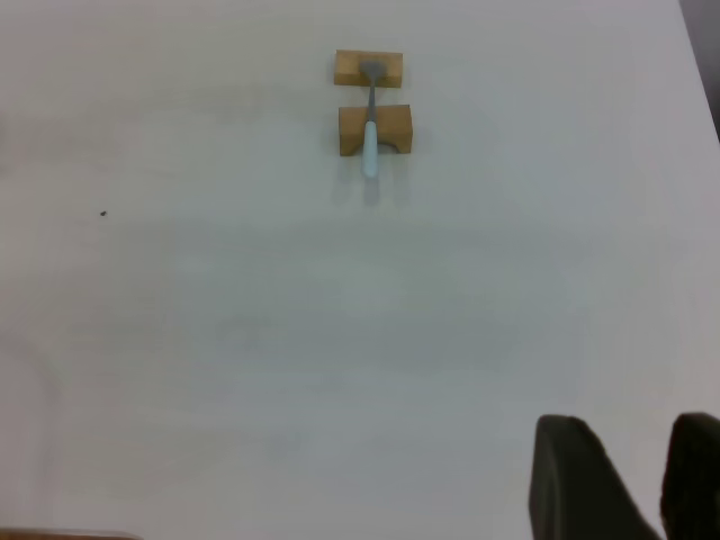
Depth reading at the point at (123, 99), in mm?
around 607 mm
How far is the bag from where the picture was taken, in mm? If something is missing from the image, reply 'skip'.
skip
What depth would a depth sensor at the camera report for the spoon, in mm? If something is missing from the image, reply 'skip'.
around 556 mm
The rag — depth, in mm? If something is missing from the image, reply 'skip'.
skip
